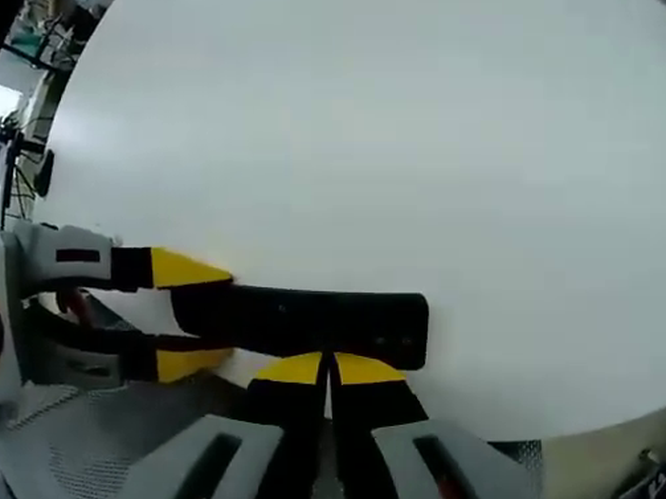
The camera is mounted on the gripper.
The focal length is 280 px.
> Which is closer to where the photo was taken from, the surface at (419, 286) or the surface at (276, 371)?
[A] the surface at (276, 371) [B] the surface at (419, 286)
A
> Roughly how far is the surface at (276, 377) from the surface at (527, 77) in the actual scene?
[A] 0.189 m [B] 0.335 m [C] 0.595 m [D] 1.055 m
A
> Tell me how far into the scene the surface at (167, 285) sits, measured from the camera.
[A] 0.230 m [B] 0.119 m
B
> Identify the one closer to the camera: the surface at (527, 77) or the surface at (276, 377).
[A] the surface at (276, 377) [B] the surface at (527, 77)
A
